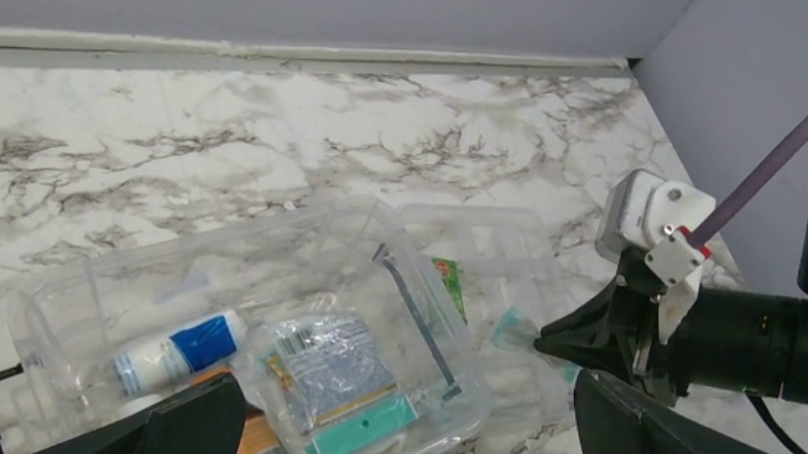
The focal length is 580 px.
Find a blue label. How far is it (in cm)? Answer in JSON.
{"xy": [204, 344], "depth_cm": 37.7}
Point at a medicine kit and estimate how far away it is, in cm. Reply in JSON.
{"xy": [207, 308], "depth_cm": 42.0}
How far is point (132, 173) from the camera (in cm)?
43.9
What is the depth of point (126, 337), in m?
0.388
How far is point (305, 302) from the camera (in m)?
0.452
